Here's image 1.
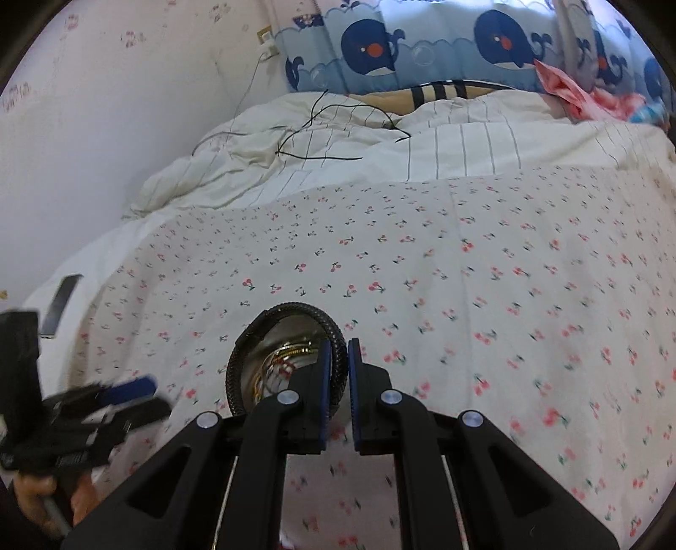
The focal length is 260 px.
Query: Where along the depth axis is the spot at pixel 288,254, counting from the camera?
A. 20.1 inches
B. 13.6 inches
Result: B
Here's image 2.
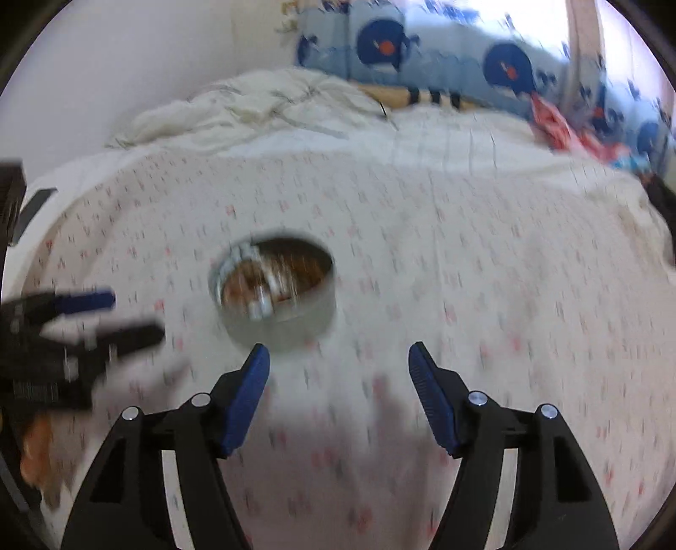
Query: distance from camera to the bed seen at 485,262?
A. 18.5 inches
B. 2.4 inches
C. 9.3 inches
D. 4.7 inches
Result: C
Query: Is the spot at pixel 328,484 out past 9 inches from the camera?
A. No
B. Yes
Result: A
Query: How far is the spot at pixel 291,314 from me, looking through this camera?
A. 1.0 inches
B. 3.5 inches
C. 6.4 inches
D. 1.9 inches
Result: C
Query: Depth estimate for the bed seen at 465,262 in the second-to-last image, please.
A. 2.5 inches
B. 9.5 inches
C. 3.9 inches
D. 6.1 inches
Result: B
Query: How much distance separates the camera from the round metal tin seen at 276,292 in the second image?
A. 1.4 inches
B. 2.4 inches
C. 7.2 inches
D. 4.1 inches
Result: C
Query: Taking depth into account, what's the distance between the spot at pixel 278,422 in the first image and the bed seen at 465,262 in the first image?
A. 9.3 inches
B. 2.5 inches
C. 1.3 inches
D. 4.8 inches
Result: A
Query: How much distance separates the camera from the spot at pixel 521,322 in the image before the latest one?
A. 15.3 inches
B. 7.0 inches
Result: B
